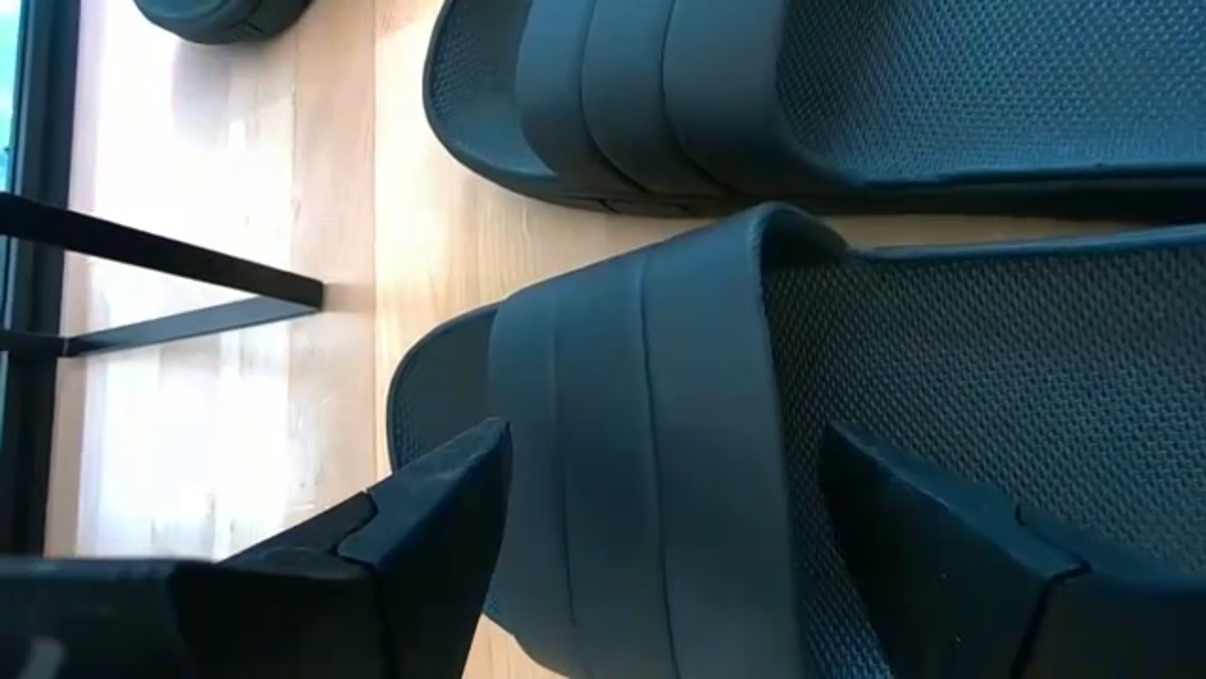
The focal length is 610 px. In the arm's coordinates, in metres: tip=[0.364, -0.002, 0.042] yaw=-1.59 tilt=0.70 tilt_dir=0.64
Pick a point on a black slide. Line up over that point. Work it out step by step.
Black slide: at (681, 366)
Where the gripper would land: (664, 452)
Gap right in the image ≈ 0.007 m
Gap up in the image ≈ 0.014 m
Image right, in the arm's axes = (cos(yaw), sin(yaw)) = (cos(-1.59), sin(-1.59)) = (-0.019, -1.000)
Image up, in the arm's axes = (-sin(yaw), cos(yaw)) = (1.000, -0.019)
Move = gap right · image right + gap up · image up = 0.007 · (-0.019, -1.000) + 0.014 · (1.000, -0.019) = (0.014, -0.007) m
New position = tip + move = (0.364, -0.002) + (0.014, -0.007) = (0.378, -0.009) m
Distance to move = √(0.014² + (-0.007)²) = 0.016 m
Already lined up (within 0.02 m)? 0.016 < 0.02, so yes
